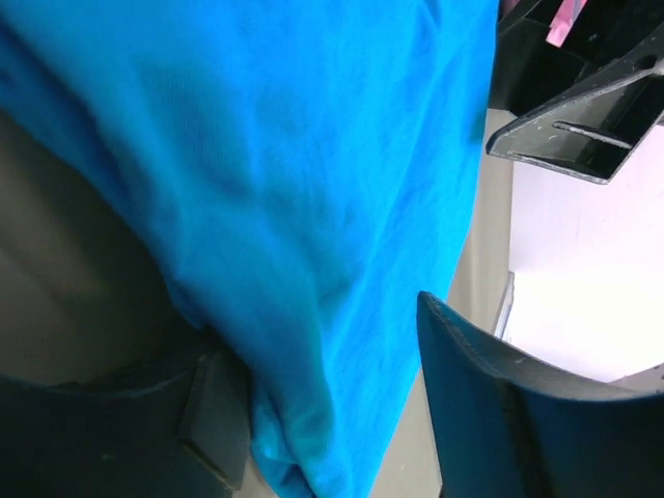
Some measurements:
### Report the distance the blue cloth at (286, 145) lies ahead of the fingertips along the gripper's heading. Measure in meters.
Estimated 0.011 m.

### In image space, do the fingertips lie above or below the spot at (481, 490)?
In the photo, the fingertips are above the spot at (481, 490).

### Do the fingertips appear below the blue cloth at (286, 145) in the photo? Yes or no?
Yes.

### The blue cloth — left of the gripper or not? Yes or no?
Yes

